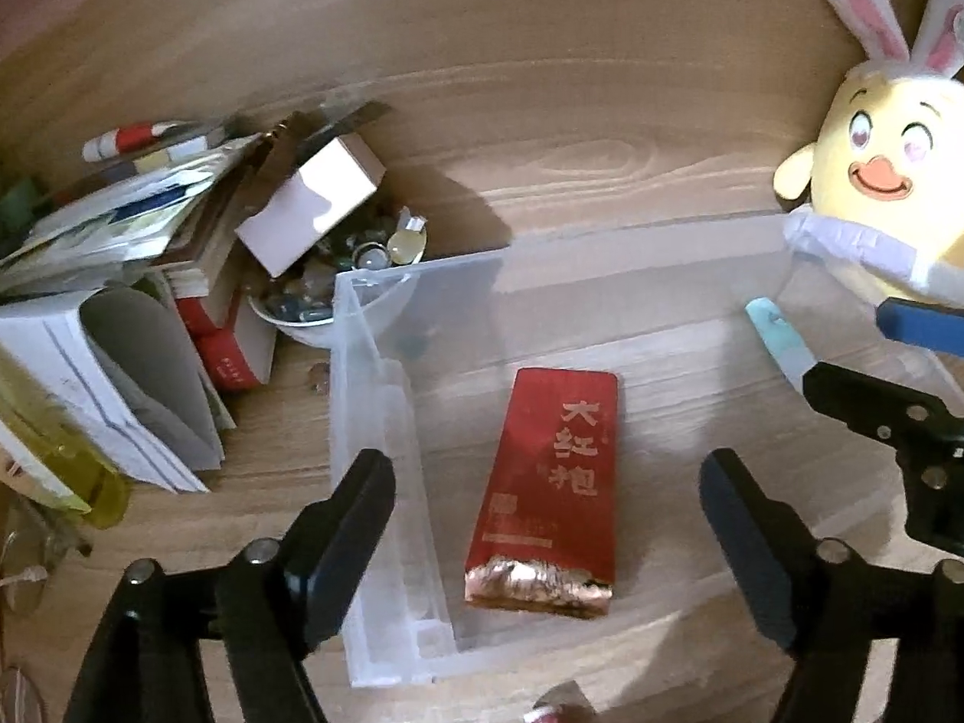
Looking through the camera, which side of the yellow bunny-eared chick plush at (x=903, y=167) does the red tea packet at (x=541, y=551) sit on, right or left?
[A] right
[B] left
[B]
Which way should the yellow bunny-eared chick plush slide to reach the nearer side edge of the photo, right or left?
[A] left
[B] right
[B]
